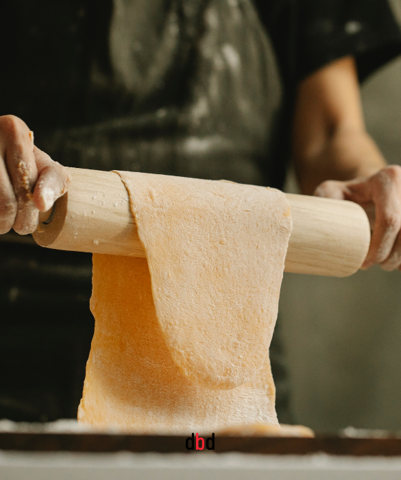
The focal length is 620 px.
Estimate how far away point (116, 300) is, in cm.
53.9
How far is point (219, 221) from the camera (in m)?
0.519
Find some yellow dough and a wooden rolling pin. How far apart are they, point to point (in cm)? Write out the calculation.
Yellow dough: at (189, 310), depth ≈ 50.3 cm
Wooden rolling pin: at (118, 231), depth ≈ 49.8 cm
Difference across the image ≈ 8.5 cm
Depth difference = 50.3 - 49.8 = 0.5 cm
Straight-line distance = sqrt(difference across the image^2 + depth difference^2) = sqrt(8.5^2 + 0.5^2) = 8.5 cm
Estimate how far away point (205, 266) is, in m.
0.513
